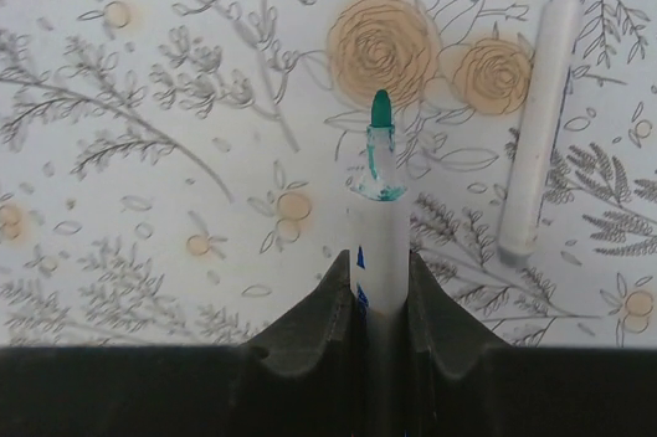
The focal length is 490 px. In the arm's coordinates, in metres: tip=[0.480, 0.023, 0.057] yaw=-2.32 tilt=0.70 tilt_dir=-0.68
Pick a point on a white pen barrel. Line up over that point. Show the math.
White pen barrel: at (379, 224)
Spot straight below the gripper: (382, 261)
Offset right in the picture ≈ 0.003 m
Offset up in the picture ≈ 0.022 m
Picture right, in the arm's axes = (cos(yaw), sin(yaw)) = (cos(-2.32), sin(-2.32)) = (-0.681, -0.732)
Picture up, in the arm's axes = (-sin(yaw), cos(yaw)) = (0.732, -0.681)
Move = offset right * picture right + offset up * picture up = 0.003 * (-0.681, -0.732) + 0.022 * (0.732, -0.681) = (0.014, -0.017) m
Target = tip + move = (0.480, 0.023) + (0.014, -0.017) = (0.494, 0.006) m
Length of the move = sqrt(0.014^2 + (-0.017)^2) = 0.022 m
Lined up to begin with (within 0.02 m)? 0.022 >= 0.02, so no
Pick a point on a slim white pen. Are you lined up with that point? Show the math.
Slim white pen: at (561, 19)
Spot straight below the gripper: (382, 261)
Offset right in the picture ≈ 0.057 m
Offset up in the picture ≈ 0.075 m
Picture right, in the arm's axes = (cos(yaw), sin(yaw)) = (cos(-2.32), sin(-2.32)) = (-0.681, -0.732)
Picture up, in the arm's axes = (-sin(yaw), cos(yaw)) = (0.732, -0.681)
Move = offset right * picture right + offset up * picture up = 0.057 * (-0.681, -0.732) + 0.075 * (0.732, -0.681) = (0.016, -0.093) m
Target = tip + move = (0.480, 0.023) + (0.016, -0.093) = (0.496, -0.070) m
Length of the move = sqrt(0.016^2 + (-0.093)^2) = 0.094 m
Lined up (within 0.02 m)? 0.094 >= 0.02, so no
